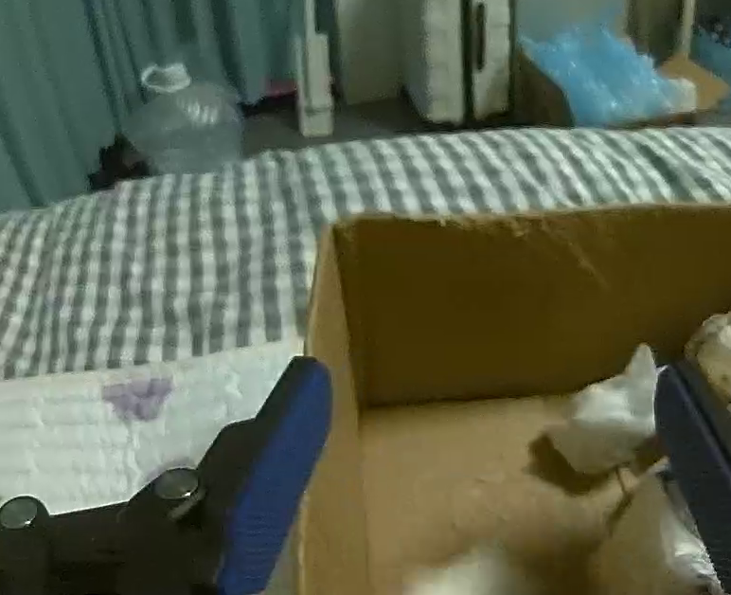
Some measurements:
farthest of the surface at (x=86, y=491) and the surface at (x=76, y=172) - The surface at (x=76, y=172).
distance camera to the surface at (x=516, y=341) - 25.2 cm.
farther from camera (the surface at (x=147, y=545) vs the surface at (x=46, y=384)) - The surface at (x=46, y=384).
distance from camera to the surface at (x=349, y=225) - 21.2 cm.
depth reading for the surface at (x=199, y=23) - 187.5 cm.
